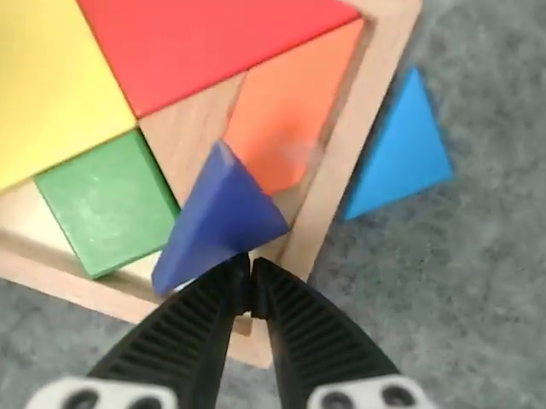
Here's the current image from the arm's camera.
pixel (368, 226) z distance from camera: 12.5 centimetres
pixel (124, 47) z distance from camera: 10.6 centimetres
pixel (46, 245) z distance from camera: 12.4 centimetres
